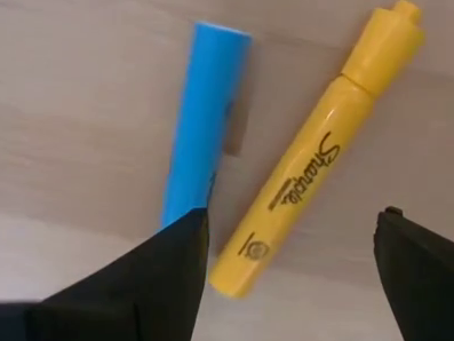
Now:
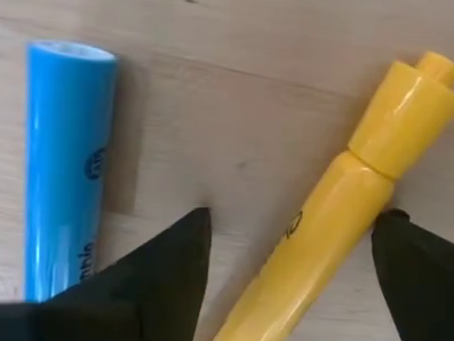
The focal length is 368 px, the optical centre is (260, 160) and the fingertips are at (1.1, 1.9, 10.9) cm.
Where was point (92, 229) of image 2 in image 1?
[217, 162]
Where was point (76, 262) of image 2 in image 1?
[206, 186]
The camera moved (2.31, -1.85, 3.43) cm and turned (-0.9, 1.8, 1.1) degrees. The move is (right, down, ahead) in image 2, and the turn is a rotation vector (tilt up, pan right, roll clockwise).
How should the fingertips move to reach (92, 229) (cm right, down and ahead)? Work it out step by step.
Match in image 1: (217, 162)
Lens distortion: small
With the camera's turn undone = (217, 162) rotated by (0.9, -1.8, -1.1) degrees = (205, 157)
Disparity in x = 205 - 92 = 113 px
Pixels from centre = 205 - 260 = -55 px
Depth = (focal length * move right - pixels from centre * move ahead) / disparity = (368 * 2.31 - (-55) * 3.43) / 113 = (850.08 - (-188.65)) / 113 = 1038.73 / 113 = 9.2 cm
Right of the camera = (x - centre x) * depth / focal length = (92 - 260) * 9.2 / 368 = -4.2 cm
Down from the camera = (y - centre y) * depth / focal length = (229 - 160) * 9.2 / 368 = 1.7 cm
Offset = (right, down, depth) - fingertips = (-4.2, 1.7, 9.2) - (1.1, 1.9, 10.9) = (-5.3, -0.2, -1.7) cm
If I closed now, would that point be between the fingertips? no
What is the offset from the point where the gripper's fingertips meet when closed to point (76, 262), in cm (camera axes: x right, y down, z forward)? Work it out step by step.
Match in image 1: (206, 186)
Lens distortion: small
With the camera's turn undone = (206, 186) rotated by (0.9, -1.8, -1.1) degrees = (195, 181)
Disparity in x = 195 - 76 = 119 px
Pixels from centre = 195 - 260 = -65 px
Depth = (focal length * move right - pixels from centre * move ahead) / disparity = (368 * 2.31 - (-65) * 3.43) / 119 = (850.08 - (-222.95)) / 119 = 1073.03 / 119 = 9.0 cm
Right of the camera = (x - centre x) * depth / focal length = (76 - 260) * 9.0 / 368 = -4.5 cm
Down from the camera = (y - centre y) * depth / focal length = (262 - 160) * 9.0 / 368 = 2.5 cm
Offset = (right, down, depth) - fingertips = (-4.5, 2.5, 9.0) - (1.1, 1.9, 10.9) = (-5.6, 0.6, -1.9) cm
If I closed now, would that point be between the fingertips? no
